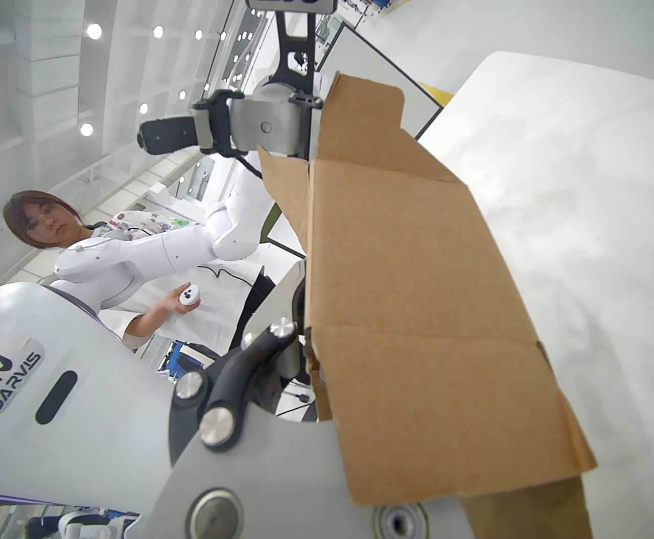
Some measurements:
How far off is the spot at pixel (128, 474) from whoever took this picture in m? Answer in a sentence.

From where the picture was taken, the spot at pixel (128, 474) is about 0.31 m away.

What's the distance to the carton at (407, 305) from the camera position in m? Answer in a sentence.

From the viewpoint of this photo, the carton at (407, 305) is 0.07 m away.

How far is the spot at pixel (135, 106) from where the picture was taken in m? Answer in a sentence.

Relative to the camera, the spot at pixel (135, 106) sits at a depth of 4.70 m.

